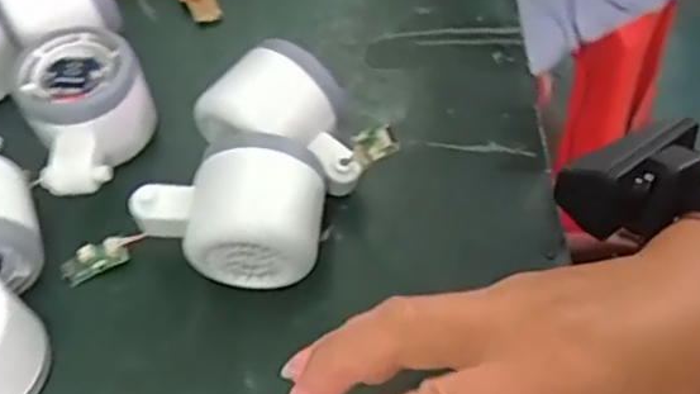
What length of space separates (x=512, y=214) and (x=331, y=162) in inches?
4.32

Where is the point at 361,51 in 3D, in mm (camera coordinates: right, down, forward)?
(7, -88, 448)

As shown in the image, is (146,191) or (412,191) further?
(412,191)

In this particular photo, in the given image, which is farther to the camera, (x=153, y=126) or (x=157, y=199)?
(x=153, y=126)

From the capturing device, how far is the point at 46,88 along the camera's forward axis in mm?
375

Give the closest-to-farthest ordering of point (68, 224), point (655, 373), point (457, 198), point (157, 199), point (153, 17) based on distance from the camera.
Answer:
1. point (655, 373)
2. point (157, 199)
3. point (68, 224)
4. point (457, 198)
5. point (153, 17)

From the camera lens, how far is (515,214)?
410 mm

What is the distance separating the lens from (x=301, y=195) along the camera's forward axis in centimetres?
33.6

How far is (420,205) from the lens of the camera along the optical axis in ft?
1.41

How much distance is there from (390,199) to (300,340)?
114 millimetres

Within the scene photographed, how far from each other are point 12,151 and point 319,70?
0.17 metres

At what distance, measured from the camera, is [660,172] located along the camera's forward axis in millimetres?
292

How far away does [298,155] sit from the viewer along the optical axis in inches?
13.52

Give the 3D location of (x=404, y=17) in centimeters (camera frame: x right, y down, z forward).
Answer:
(3.4, -11.2, 46.3)

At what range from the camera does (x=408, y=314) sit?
0.25 metres

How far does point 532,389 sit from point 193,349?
173 millimetres

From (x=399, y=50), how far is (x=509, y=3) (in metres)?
0.07

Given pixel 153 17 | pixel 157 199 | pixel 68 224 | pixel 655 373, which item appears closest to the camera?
pixel 655 373

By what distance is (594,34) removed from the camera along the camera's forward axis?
2.523 feet

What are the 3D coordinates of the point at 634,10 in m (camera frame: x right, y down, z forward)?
(0.300, -0.196, 0.766)

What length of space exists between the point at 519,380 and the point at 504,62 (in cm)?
24.7

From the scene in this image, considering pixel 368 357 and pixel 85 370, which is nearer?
pixel 368 357

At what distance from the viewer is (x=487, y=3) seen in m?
0.46
